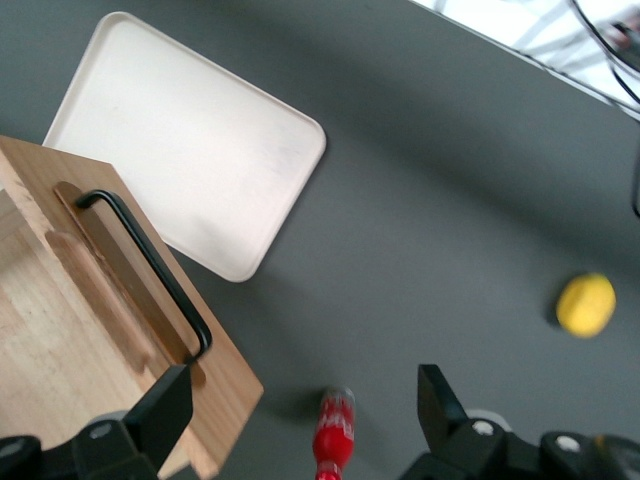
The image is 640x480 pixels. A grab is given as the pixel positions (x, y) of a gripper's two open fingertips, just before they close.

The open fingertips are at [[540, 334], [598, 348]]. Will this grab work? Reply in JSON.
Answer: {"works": false, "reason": "misses"}

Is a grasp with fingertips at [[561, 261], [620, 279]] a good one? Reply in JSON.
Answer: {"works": false, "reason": "slips"}

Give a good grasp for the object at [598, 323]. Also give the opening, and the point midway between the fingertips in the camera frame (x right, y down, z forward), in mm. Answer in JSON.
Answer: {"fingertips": [[542, 305], [597, 337]], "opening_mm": 89, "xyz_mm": [347, 114, 539]}

